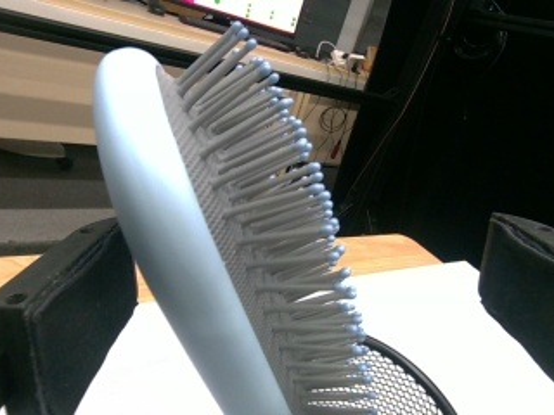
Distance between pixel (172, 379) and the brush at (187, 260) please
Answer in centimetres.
21.2 centimetres

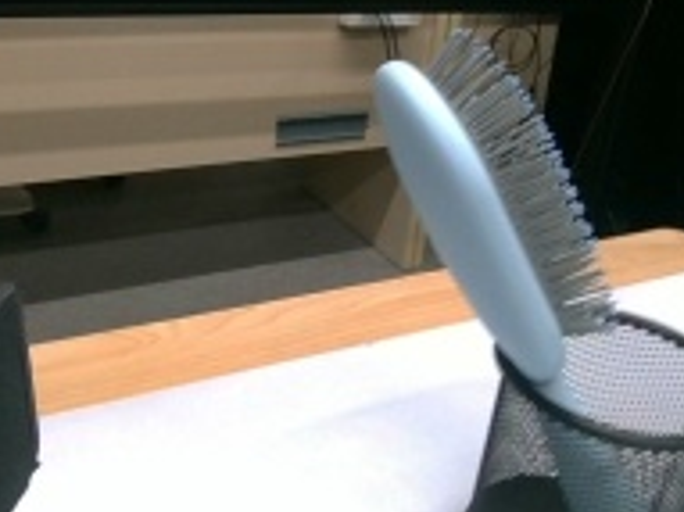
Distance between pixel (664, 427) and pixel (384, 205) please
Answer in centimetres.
158.0 centimetres

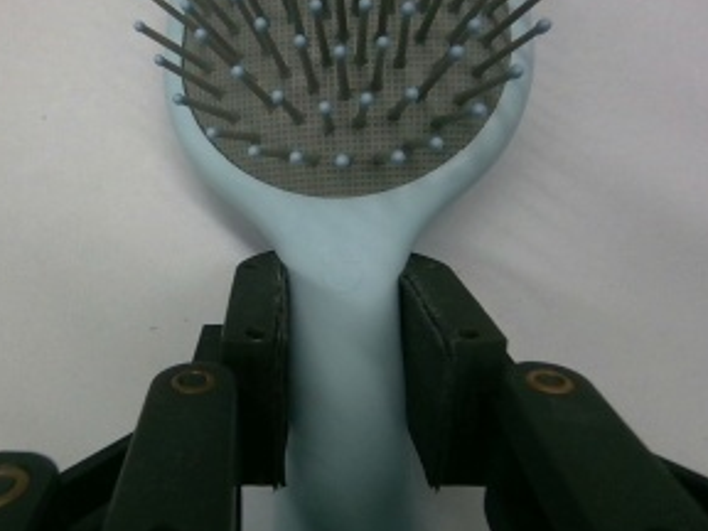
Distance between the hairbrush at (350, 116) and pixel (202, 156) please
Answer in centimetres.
2.6 centimetres

